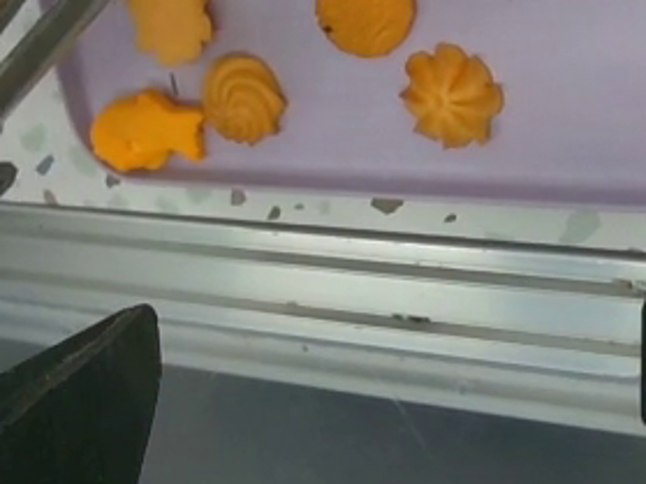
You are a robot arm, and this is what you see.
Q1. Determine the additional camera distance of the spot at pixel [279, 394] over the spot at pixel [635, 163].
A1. 0.142 m.

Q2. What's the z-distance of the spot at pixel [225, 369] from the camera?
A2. 0.500 m.

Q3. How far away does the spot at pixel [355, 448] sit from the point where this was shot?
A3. 0.482 m.

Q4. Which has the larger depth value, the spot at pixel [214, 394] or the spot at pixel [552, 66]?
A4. The spot at pixel [214, 394].

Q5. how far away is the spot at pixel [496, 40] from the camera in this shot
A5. 0.352 m.

